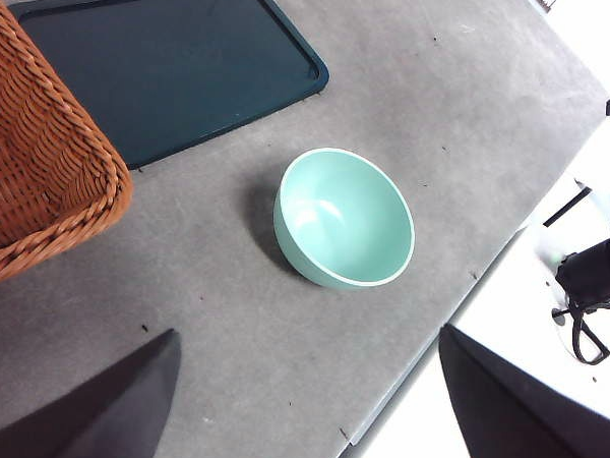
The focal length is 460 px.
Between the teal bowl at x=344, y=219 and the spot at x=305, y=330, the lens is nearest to the spot at x=305, y=330.
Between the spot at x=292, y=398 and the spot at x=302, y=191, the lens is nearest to the spot at x=292, y=398.
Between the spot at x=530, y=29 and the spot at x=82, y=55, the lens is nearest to the spot at x=82, y=55.
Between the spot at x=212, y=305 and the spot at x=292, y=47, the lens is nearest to the spot at x=212, y=305.
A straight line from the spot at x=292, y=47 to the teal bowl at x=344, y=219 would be 20.9 cm long.
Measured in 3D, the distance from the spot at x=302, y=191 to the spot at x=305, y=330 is 11.7 cm.
